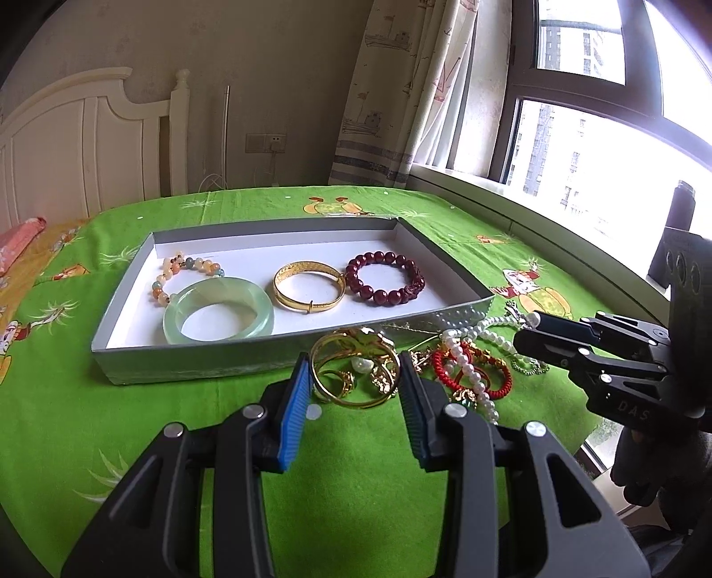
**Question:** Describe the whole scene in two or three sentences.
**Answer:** A grey-edged box with a white inside sits on a patterned green cloth and holds two beaded bracelets, a pale green bangle and a gold-coloured one. In front of it, black gripper jaws hold another gold-coloured bangle near a tangle of beads and red bracelets. Behind are a white headboard, a curtain and a window with tall buildings outside, and a second black gripper is at the right.

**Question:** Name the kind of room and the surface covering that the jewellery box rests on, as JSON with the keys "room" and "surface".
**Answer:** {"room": "bedroom", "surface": "green patterned cloth"}

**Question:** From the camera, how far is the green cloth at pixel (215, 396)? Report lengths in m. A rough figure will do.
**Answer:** 0.13

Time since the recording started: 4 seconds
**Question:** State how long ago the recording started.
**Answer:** The recording started 4 seconds ago.

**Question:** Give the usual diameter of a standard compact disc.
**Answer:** About 12 centimetres.

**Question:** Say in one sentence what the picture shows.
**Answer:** A gripper holds a gold-coloured bangle in front of a shallow box of bracelets, with a pile of other jewellery beside it on a green cloth.

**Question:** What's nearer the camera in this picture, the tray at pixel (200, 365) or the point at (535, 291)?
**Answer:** tray at pixel (200, 365)

